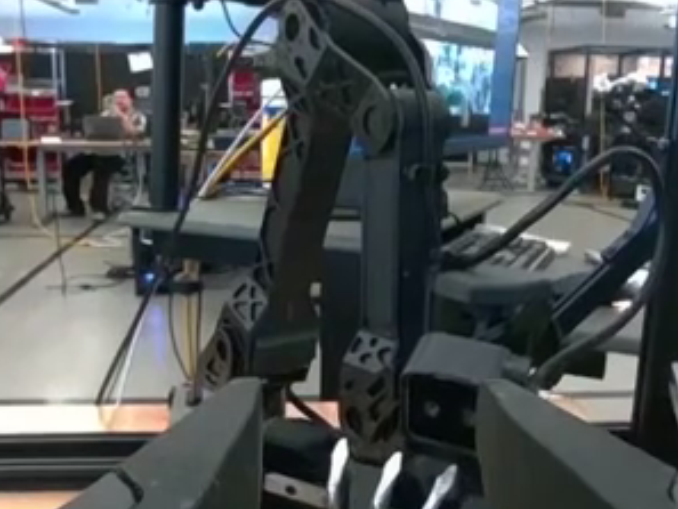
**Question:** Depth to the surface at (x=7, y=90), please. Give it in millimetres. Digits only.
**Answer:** 4882

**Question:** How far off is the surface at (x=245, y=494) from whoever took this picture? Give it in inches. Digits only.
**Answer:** 3.4

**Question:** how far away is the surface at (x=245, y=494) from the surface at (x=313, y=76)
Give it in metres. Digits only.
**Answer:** 0.413

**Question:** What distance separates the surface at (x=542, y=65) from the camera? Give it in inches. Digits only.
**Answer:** 201.2

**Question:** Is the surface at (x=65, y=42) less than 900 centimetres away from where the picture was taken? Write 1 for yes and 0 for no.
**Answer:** 1

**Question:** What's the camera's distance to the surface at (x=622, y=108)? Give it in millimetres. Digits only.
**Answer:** 4972

